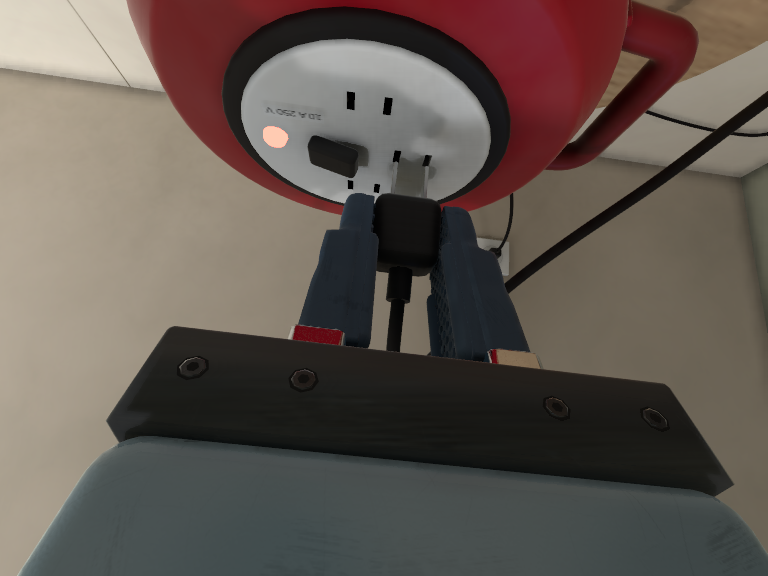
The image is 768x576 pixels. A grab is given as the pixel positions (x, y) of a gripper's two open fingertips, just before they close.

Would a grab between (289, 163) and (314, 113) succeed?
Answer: No

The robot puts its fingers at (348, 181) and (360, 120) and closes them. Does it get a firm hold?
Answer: Yes

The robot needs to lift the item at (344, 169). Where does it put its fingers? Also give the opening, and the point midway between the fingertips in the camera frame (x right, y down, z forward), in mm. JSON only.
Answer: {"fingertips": [[307, 164], [369, 136]], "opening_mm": 35, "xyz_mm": [-19, -55, 151]}

